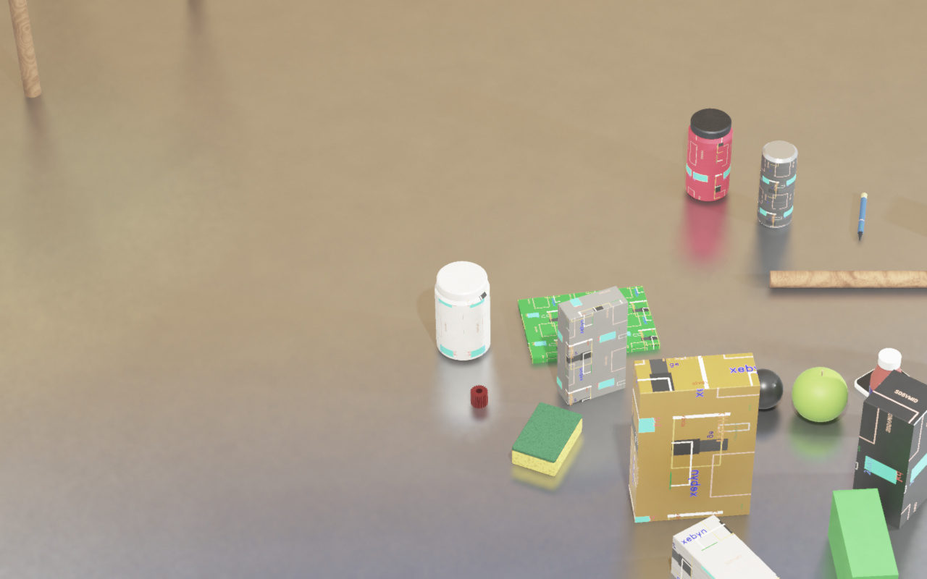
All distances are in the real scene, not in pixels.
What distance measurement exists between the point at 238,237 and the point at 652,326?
2.158 feet

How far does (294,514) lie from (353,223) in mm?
614

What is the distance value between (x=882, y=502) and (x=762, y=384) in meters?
0.254

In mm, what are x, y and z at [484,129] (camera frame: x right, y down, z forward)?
(33, -256, 3939)

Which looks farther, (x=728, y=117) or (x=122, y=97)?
(x=122, y=97)

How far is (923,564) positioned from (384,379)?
805 millimetres

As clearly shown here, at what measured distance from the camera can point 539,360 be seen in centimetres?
352.7

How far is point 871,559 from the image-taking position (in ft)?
10.245

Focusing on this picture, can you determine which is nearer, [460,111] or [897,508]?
[897,508]

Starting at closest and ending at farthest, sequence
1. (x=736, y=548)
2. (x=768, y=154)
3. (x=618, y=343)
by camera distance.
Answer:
(x=736, y=548)
(x=618, y=343)
(x=768, y=154)

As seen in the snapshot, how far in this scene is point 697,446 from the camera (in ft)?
10.515

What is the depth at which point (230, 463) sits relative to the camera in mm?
3389

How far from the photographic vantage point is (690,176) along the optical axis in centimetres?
377.4

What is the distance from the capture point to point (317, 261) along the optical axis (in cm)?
370.5

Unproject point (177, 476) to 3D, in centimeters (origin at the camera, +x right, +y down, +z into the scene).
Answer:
(-39.2, 25.7, 337.3)

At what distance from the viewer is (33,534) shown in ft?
10.815

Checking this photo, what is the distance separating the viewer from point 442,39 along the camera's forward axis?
4.126 metres
